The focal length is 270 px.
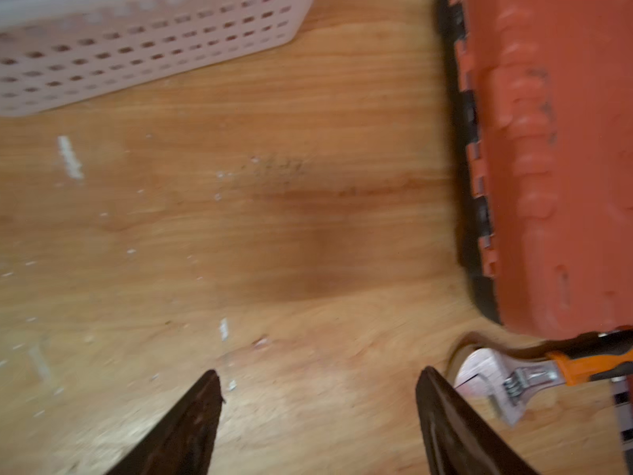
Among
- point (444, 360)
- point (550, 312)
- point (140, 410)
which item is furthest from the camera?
point (444, 360)

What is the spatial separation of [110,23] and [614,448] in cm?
42.2

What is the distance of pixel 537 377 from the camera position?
197mm

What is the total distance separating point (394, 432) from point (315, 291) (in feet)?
0.35

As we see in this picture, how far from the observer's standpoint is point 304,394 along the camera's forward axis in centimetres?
18.1

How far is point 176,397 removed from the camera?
0.17m

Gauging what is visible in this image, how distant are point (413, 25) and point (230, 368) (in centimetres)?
27.2

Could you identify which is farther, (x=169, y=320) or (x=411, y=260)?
(x=411, y=260)

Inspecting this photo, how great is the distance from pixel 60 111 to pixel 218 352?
17.4cm

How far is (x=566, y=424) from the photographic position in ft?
0.68

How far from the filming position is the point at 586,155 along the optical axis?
158mm

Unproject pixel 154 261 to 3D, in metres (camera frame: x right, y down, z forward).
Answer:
(-0.104, 0.014, 0.173)

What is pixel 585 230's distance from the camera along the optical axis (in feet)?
0.51

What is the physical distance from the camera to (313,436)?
180mm

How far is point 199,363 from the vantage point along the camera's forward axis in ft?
0.57

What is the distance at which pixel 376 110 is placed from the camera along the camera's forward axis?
0.20m

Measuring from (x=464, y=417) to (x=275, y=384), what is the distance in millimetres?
135

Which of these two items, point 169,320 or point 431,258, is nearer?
point 169,320

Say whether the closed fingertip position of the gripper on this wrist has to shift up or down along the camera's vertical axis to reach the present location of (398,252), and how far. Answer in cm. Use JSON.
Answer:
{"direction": "up", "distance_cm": 3.8}

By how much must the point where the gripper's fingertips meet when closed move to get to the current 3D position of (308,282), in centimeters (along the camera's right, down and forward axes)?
(-0.8, -2.0, 8.9)

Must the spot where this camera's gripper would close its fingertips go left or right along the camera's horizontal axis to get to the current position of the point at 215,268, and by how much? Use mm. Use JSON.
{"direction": "left", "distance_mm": 69}

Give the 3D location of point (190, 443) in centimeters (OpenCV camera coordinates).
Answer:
(-3.6, 5.5, 7.8)

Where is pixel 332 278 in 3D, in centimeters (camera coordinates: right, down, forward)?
(1.2, 2.6, 18.7)

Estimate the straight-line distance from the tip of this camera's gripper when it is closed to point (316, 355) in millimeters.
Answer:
91

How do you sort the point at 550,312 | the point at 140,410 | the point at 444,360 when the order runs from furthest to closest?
the point at 444,360 > the point at 140,410 > the point at 550,312

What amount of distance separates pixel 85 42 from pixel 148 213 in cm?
8.6
